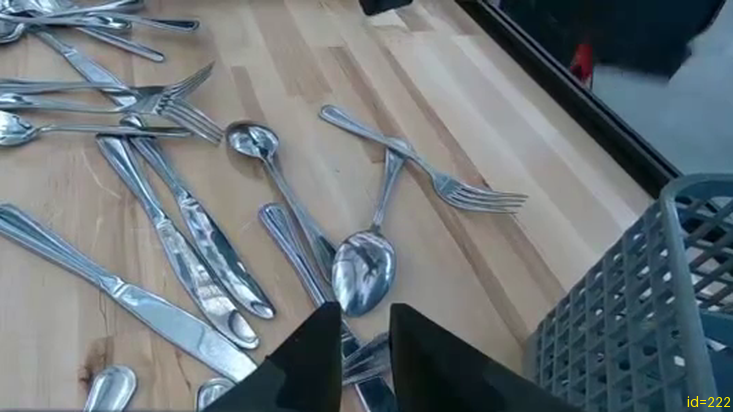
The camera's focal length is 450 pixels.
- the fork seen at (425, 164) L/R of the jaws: Right.
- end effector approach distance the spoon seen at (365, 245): 19 centimetres.
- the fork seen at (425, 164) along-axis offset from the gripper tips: 28 centimetres.
